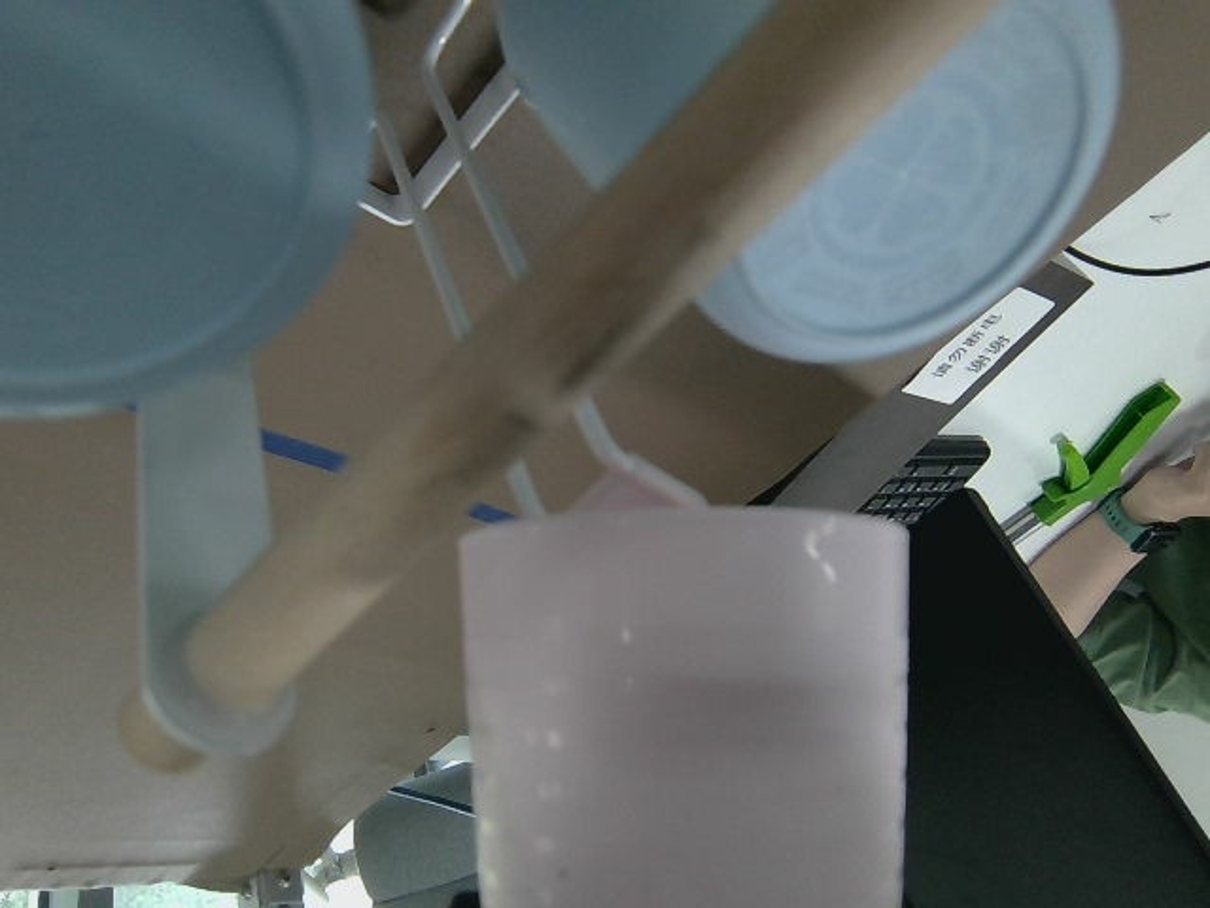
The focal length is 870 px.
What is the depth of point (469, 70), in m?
0.238
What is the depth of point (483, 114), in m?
0.244
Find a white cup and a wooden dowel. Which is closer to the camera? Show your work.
White cup: at (687, 672), depth ≈ 9.9 cm
Wooden dowel: at (821, 67), depth ≈ 7.0 cm
Depths: 7.0 < 9.9
Answer: wooden dowel
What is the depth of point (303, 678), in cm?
44.3
